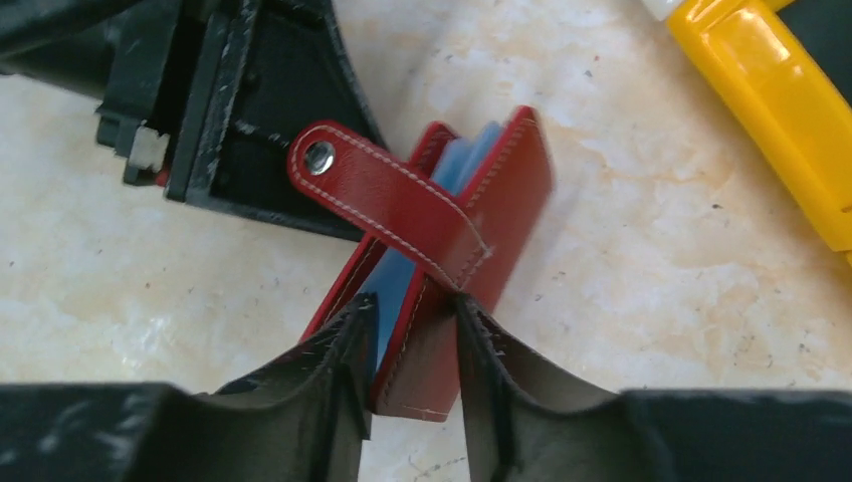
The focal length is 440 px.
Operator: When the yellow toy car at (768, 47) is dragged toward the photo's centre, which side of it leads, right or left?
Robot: Left.
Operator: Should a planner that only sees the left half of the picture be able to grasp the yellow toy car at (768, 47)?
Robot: No.
